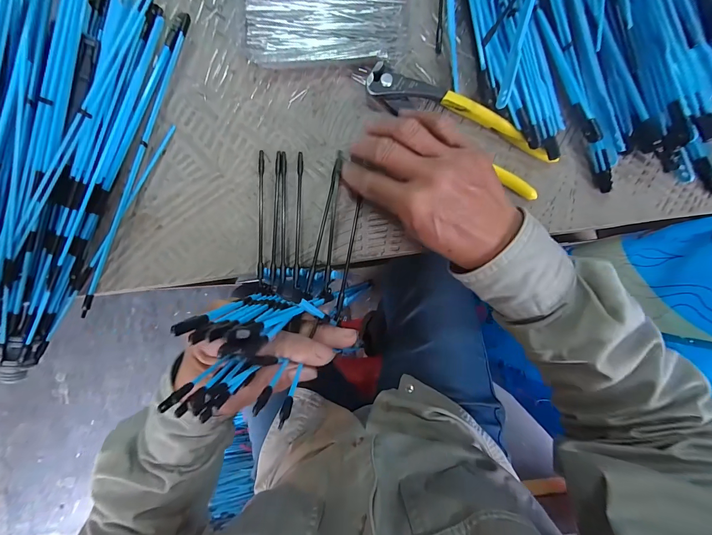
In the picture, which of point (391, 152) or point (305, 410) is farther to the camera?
point (305, 410)

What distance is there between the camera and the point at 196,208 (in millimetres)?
266

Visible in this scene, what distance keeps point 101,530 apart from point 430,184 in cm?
33.4

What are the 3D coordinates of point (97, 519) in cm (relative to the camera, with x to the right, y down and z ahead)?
(-18.6, 18.1, 22.4)

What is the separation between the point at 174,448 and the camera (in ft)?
0.712

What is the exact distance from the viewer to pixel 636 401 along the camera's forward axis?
0.696ft

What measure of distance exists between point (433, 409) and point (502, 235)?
0.270m

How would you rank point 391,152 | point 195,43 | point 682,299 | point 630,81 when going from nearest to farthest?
point 391,152
point 630,81
point 195,43
point 682,299

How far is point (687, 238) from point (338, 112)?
18.69 inches

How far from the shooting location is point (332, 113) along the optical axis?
270 millimetres

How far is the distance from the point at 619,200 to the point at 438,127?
0.175 meters

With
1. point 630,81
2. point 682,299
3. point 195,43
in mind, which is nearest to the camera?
point 630,81

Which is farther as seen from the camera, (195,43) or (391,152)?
(195,43)

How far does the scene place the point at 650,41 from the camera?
23.2 centimetres

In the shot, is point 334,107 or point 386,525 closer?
point 386,525

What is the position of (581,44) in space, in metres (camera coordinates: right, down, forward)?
(0.177, -0.174, 0.244)

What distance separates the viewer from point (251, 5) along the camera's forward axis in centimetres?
25.5

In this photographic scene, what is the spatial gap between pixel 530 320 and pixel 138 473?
30.6 cm

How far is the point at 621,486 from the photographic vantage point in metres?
0.184

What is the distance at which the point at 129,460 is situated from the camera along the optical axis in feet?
0.740

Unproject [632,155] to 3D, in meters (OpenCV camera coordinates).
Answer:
(0.234, -0.095, 0.263)

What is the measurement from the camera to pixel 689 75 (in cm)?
23.2

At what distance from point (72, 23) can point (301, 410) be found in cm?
46.3
